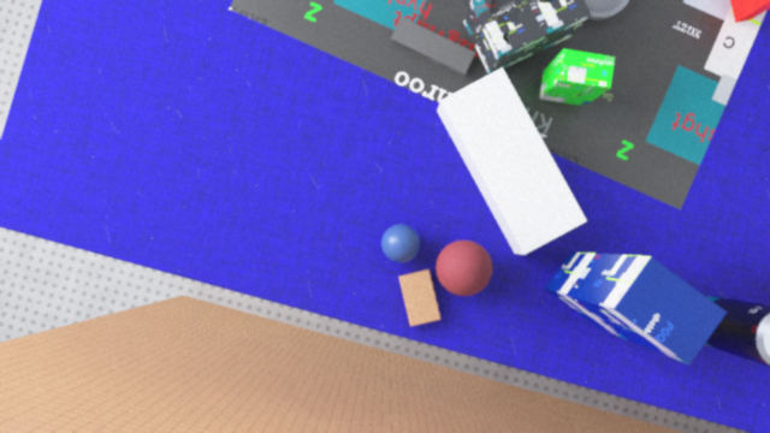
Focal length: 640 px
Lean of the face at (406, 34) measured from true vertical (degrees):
90°
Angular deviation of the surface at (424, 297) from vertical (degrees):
90°
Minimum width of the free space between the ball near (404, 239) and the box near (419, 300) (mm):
14 millimetres
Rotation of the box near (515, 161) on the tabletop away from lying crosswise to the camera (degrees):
62°
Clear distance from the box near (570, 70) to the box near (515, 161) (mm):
33 millimetres
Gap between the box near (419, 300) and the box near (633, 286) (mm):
115 millimetres
